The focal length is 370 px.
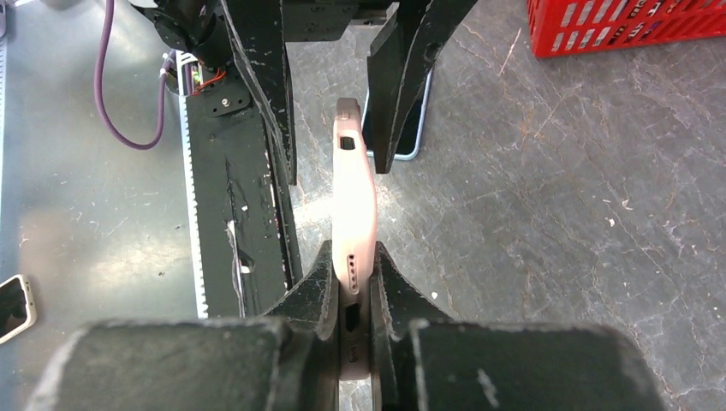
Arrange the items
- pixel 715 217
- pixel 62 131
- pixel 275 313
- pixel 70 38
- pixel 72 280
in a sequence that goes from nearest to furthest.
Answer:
pixel 275 313 → pixel 715 217 → pixel 72 280 → pixel 62 131 → pixel 70 38

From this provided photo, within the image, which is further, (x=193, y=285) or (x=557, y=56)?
(x=193, y=285)

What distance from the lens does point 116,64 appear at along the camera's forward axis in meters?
0.59

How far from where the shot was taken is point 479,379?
0.102ft

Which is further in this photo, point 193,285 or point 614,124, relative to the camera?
point 193,285

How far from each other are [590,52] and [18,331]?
2.748ft

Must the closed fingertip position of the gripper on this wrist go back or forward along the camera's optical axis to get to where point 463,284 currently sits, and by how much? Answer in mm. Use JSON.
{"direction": "forward", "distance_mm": 262}

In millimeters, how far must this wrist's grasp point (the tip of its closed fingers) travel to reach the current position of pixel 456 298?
295

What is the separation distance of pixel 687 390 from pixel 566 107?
30.8 centimetres

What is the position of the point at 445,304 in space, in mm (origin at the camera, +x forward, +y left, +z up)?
(412, -94, -109)

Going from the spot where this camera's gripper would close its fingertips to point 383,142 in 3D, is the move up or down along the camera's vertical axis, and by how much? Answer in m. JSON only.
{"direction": "up", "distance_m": 0.053}

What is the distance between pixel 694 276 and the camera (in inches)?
14.34

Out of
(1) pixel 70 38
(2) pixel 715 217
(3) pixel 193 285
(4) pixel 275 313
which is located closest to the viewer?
(4) pixel 275 313

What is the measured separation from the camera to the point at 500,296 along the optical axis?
0.40 m

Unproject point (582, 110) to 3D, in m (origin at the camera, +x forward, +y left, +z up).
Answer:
(0.419, -0.253, 0.109)

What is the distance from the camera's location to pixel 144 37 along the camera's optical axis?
1.944 feet

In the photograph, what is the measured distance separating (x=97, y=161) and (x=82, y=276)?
0.574 ft

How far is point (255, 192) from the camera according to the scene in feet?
1.61

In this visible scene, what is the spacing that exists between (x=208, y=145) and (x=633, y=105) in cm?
53.3

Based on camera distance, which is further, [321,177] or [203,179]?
[203,179]

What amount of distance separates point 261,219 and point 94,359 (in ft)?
1.52

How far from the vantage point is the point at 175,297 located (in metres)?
0.49

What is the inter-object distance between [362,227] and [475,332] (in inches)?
2.67

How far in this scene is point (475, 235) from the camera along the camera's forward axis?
0.42 metres

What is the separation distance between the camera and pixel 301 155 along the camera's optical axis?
0.49 metres

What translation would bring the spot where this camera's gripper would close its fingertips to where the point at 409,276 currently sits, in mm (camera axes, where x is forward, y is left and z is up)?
(277, -58, -64)

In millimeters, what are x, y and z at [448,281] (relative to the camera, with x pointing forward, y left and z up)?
(416, -98, -84)
